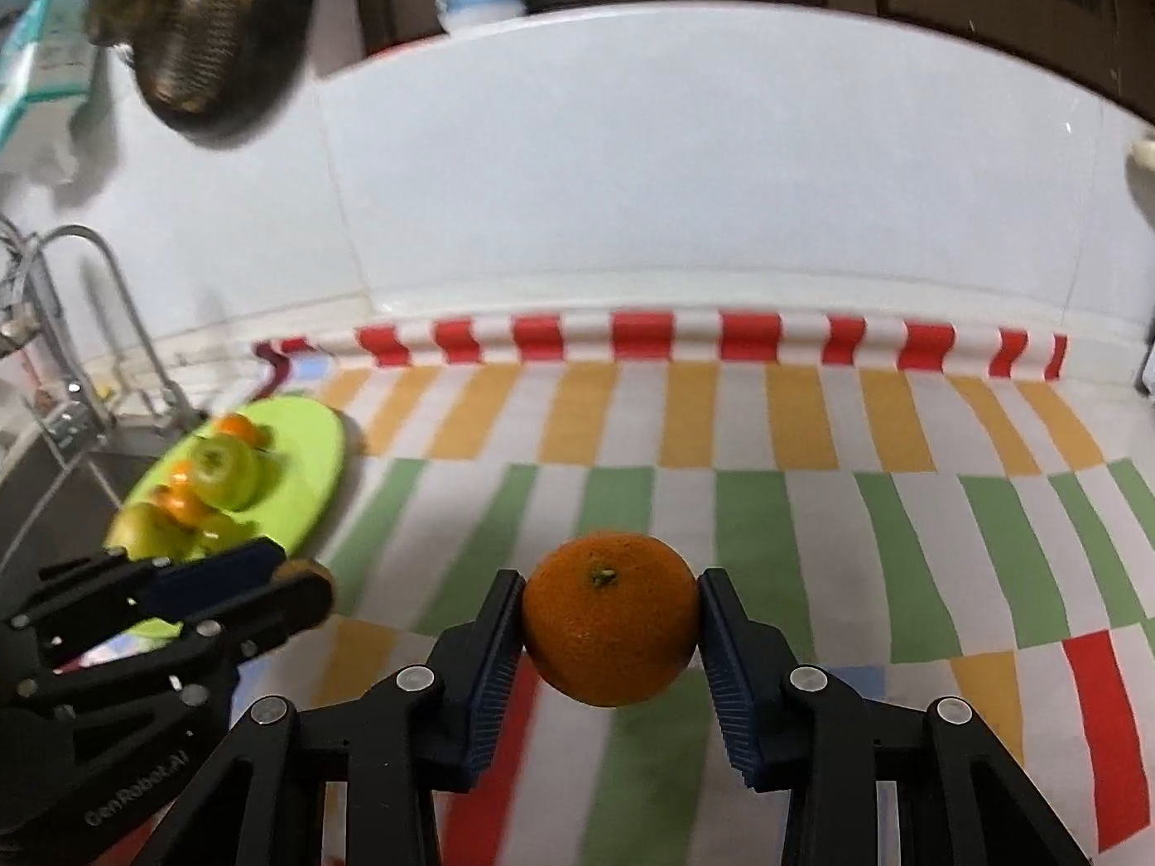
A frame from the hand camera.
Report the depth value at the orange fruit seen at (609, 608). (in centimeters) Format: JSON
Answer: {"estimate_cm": 10}
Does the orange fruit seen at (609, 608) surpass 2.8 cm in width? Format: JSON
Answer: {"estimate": true}
